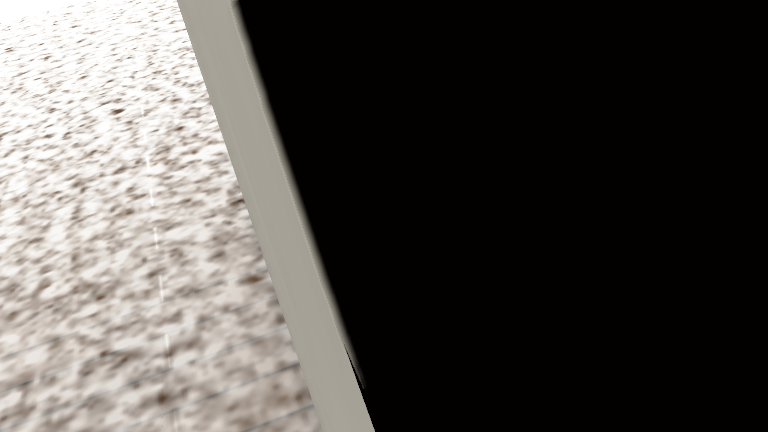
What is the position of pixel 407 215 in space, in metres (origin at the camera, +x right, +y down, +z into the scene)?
(0.016, 0.000, 0.459)

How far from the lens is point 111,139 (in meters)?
2.470

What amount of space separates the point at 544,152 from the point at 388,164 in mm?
241

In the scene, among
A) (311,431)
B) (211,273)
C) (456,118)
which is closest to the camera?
(456,118)

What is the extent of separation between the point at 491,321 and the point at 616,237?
6.25 inches

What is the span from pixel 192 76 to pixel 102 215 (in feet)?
3.414

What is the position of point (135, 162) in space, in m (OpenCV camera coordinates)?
(-0.848, -0.183, 2.281)

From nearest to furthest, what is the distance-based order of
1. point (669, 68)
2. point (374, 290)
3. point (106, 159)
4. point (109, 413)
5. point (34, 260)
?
point (669, 68) < point (374, 290) < point (109, 413) < point (34, 260) < point (106, 159)

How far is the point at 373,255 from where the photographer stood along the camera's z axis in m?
0.656

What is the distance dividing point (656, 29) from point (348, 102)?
15.25 inches

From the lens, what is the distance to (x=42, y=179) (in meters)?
2.290

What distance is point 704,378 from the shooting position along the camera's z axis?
18.2cm

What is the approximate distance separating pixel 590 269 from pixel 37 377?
5.076 feet

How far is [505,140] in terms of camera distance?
258mm

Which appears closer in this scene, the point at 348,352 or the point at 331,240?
the point at 331,240

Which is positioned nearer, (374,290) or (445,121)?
(445,121)

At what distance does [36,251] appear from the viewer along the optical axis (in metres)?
1.914

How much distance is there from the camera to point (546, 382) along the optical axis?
0.302 m

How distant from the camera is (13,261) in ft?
6.203

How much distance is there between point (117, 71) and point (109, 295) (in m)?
1.733

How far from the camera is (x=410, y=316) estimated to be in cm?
57.2

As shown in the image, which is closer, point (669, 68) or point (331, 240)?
point (669, 68)

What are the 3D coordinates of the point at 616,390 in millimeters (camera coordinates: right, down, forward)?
(82, 62, 236)
